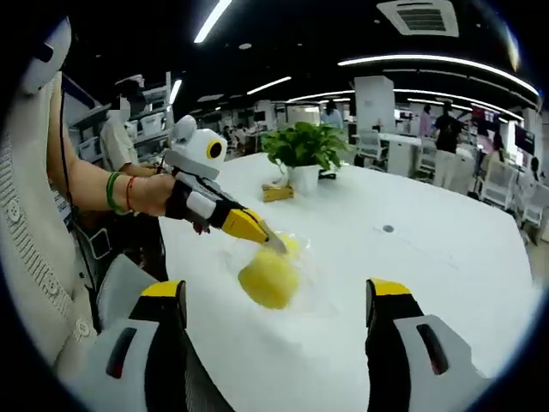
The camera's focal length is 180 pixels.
Range to pixel (x=362, y=71)?
1: 379 cm
2: 217 cm
=> 1
i need the depth for pixel (x=334, y=167)
1: 103 cm
2: 214 cm
=> 1
Estimate the distance from the camera to pixel (x=372, y=301).
1: 7 cm
2: 1 cm
3: 4 cm
4: 2 cm
=> 1
Compute the depth of pixel (x=394, y=81) in camera coordinates.
1: 200 cm
2: 387 cm
3: 103 cm
4: 53 cm
=> 2
